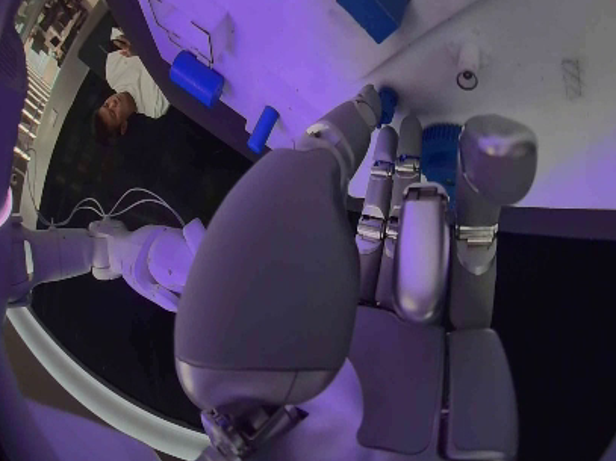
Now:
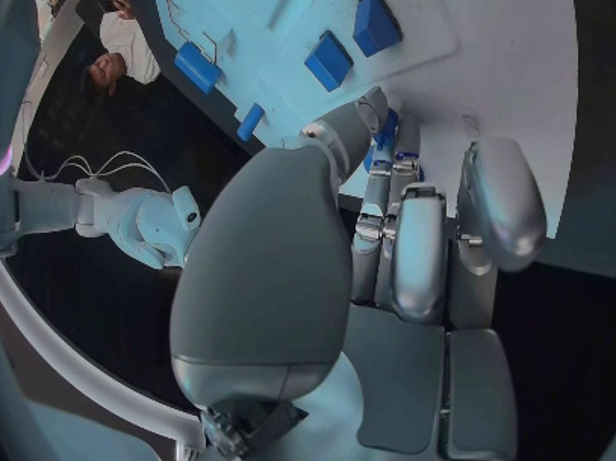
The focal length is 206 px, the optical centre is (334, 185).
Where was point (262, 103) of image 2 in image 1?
[275, 103]
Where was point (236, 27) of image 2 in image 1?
[233, 7]
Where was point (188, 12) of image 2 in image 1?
[172, 4]
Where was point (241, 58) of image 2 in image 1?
[244, 50]
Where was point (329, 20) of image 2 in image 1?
out of view
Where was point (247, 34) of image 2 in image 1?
[247, 9]
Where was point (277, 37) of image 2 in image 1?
out of view
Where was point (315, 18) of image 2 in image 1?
out of view
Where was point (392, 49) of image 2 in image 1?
out of view
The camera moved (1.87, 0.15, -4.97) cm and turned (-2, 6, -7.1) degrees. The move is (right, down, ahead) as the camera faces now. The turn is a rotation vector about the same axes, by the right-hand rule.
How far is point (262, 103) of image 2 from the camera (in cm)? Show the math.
Match in image 1: (275, 103)
Lens distortion: too large to triangulate
Depth ~ 23.7 cm
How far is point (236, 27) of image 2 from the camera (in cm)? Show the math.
Match in image 1: (233, 7)
Lens distortion: too large to triangulate
Depth ~ 14.8 cm
